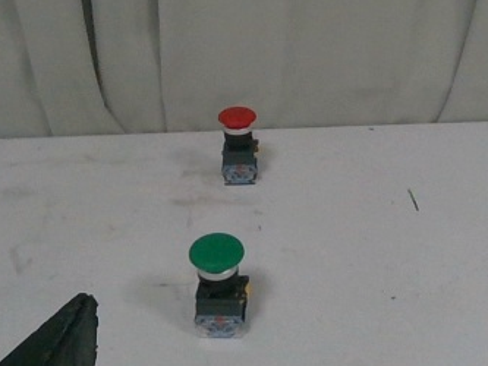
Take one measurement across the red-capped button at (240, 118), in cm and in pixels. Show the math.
Physical size ≈ 3.6 cm
Endpoints: (219, 118), (255, 118)
Size in pixels = 255 − 219 = 36 px
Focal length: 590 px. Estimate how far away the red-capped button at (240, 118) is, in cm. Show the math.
Distance from the camera = focal length × physical size / size in pixels = 590 × 3.6 / 36 = 59.0 cm
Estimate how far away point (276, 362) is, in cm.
41.0
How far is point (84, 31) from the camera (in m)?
0.61
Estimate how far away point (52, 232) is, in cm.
54.5
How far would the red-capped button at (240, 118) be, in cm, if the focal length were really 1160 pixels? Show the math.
Distance from the camera = focal length × physical size / size in pixels = 1160 × 3.6 / 36 = 116.0 cm
